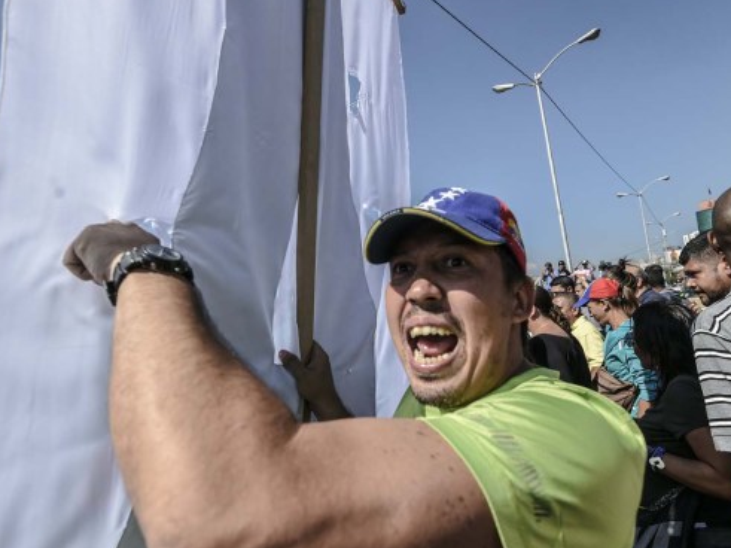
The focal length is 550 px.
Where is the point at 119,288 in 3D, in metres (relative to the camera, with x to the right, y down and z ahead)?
(-0.40, 0.02, 0.92)

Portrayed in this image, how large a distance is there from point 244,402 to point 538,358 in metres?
3.01

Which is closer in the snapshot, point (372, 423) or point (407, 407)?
point (372, 423)

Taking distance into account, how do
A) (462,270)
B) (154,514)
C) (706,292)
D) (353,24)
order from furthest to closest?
(706,292), (353,24), (462,270), (154,514)

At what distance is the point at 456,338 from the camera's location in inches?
56.4

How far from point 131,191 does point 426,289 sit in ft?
2.43

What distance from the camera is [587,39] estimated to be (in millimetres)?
15589

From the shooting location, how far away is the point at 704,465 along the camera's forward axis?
2.34 metres

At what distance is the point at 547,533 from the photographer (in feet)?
2.99

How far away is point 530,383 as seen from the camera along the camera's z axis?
50.7 inches

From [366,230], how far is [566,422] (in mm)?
1111

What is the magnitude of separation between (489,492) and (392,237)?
0.87 meters

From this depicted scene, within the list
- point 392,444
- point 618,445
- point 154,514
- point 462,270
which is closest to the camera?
point 154,514

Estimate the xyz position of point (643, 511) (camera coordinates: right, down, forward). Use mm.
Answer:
(1309, 1116, 2527)

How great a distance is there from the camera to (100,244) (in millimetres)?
983

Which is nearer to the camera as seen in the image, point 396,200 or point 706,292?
point 396,200

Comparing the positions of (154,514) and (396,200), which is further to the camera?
(396,200)

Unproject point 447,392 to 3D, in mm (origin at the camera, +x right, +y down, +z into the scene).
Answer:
(210, 303, 1400)

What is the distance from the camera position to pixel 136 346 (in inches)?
32.9

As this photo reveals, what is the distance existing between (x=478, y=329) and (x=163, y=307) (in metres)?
0.81

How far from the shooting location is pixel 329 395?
4.90 ft

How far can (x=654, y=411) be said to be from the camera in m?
2.63

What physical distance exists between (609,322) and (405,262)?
14.6ft
